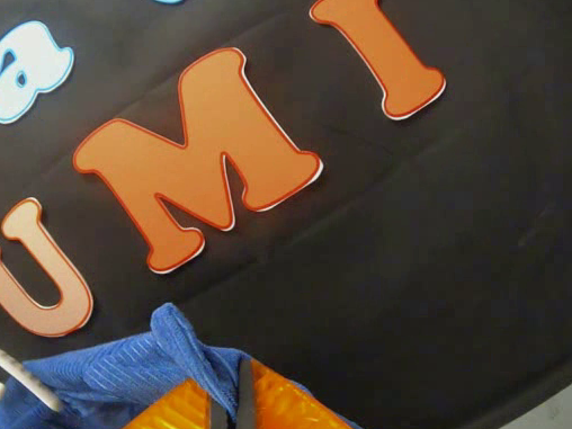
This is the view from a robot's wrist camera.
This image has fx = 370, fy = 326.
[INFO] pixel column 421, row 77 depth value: 618 mm
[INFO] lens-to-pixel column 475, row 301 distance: 670 mm
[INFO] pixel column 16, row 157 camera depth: 592 mm
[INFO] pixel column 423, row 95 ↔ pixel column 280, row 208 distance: 368 mm
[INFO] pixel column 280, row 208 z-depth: 623 mm
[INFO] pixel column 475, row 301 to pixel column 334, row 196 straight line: 402 mm
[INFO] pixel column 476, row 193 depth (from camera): 637 mm
